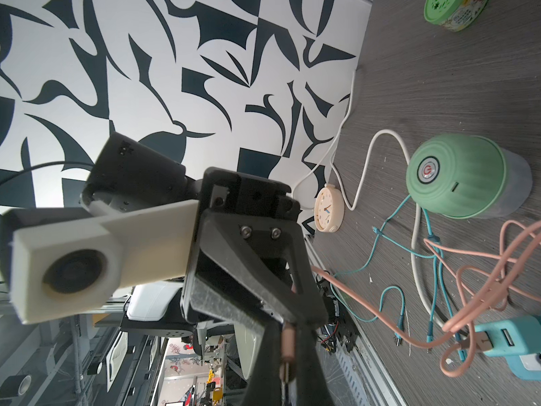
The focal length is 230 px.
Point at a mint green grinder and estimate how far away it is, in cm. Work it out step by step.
Location: (468, 179)
Opposite edges: (469, 136), (469, 217)
Span in pixels = 217 − 136 = 81 px
Real span ≈ 8.0 cm
Depth = focal length × real span ÷ span in pixels = 230 × 8.0 ÷ 81 = 22.7 cm
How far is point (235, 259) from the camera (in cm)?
11.7
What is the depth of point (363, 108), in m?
0.598
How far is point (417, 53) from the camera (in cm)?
43.6
